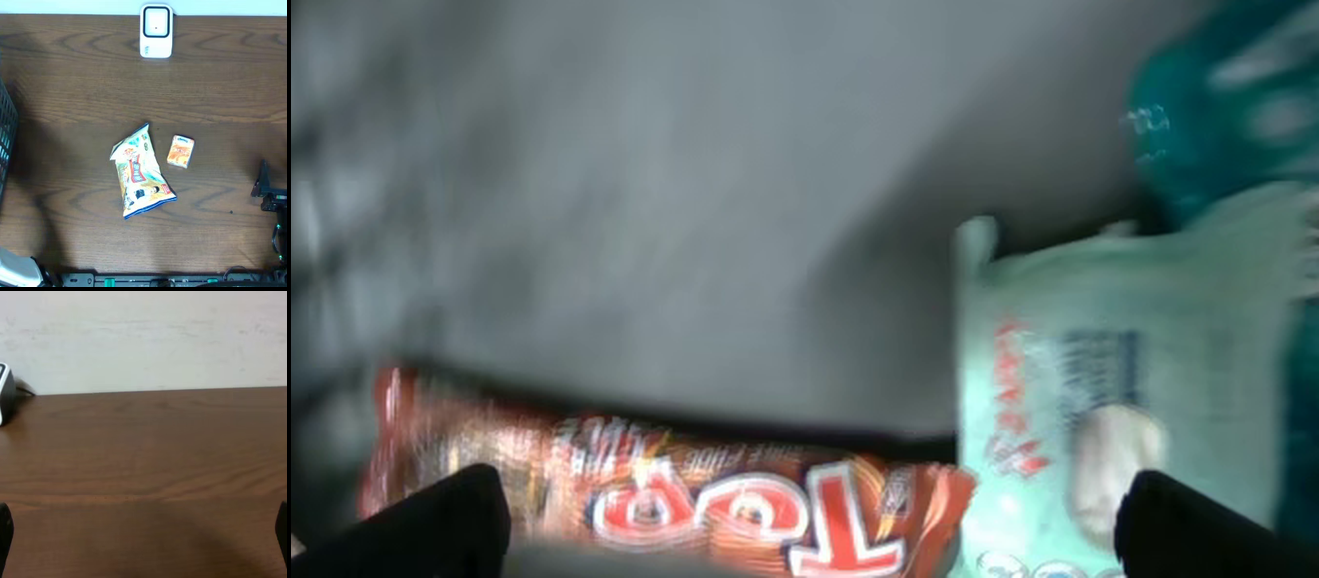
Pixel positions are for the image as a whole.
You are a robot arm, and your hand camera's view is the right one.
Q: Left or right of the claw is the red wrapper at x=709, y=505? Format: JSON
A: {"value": "left"}
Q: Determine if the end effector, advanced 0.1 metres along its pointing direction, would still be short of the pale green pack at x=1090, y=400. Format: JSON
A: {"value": false}
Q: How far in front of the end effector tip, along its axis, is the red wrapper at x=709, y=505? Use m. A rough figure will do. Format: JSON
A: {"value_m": 0.07}
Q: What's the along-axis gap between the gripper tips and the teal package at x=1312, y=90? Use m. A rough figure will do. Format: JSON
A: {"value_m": 0.06}
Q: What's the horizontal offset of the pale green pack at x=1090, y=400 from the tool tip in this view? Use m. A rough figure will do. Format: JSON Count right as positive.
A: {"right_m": 0.07}
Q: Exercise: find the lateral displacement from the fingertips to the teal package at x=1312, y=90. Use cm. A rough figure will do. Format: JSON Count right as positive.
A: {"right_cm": 10}
